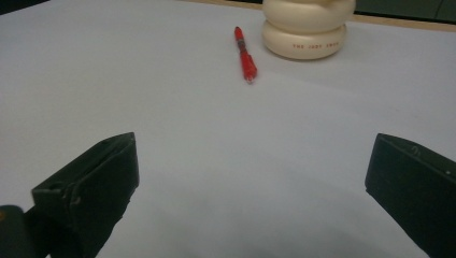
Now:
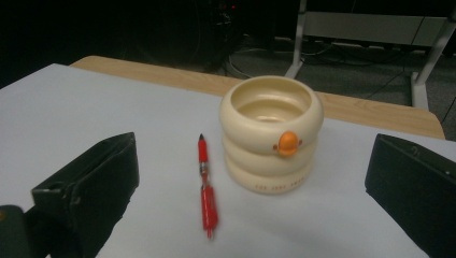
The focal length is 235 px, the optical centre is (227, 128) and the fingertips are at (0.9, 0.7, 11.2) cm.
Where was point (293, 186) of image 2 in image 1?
[328, 49]
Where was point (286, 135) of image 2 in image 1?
out of view
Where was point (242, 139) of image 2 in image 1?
out of view
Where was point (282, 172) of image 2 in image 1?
[318, 29]
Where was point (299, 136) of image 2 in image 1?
out of view
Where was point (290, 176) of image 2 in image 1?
[326, 36]
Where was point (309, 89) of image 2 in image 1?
out of view
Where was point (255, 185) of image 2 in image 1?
[292, 44]
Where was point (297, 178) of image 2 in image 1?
[332, 41]
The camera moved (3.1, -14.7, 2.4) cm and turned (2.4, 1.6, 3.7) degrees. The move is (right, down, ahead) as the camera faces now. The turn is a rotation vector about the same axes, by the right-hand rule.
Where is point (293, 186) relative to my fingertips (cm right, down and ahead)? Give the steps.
Match in image 1: (328, 49)
Lens distortion: small
Corrected for the turn = (328, 49) rotated by (-2.4, -1.6, -3.7) degrees = (314, 55)
Disparity in y = 55 - 186 = -131 px
Pixels from centre = 55 - 128 = -73 px
Depth = (focal length × move down - pixels from centre × move ahead) / disparity = (235 × (-14.7) - (-73) × 2.4) / (-131) = (-3454.5 - (-175.2)) / (-131) = -3279.3 / (-131) = 25.0 cm
Right of the camera = (x - centre x) × depth / focal length = (293 - 227) × 25.0 / 235 = 7.0 cm
Down from the camera = (y - centre y) × depth / focal length = (186 - 128) × 25.0 / 235 = 6.2 cm
From the fingertips = (right, down, depth) - fingertips = (7.0, 6.2, 25.0) - (0.9, 0.7, 11.2) = (6.1, 5.5, 13.8) cm
If I closed now, would that point be between the fingertips? no
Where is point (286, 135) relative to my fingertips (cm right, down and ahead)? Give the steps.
Match in image 1: out of view, so can't triangulate
Estimated depth ≈ 19.6 cm
Right of the camera = (x - centre x) × depth / focal length = (286 - 227) × 19.6 / 235 = 4.9 cm
Down from the camera = (y - centre y) × depth / focal length = (135 - 128) × 19.6 / 235 = 0.6 cm
From the fingertips = (right, down, depth) - fingertips = (4.9, 0.6, 19.6) - (0.9, 0.7, 11.2) = (4.0, -0.1, 8.4) cm
If I closed now, would that point be between the fingertips? no
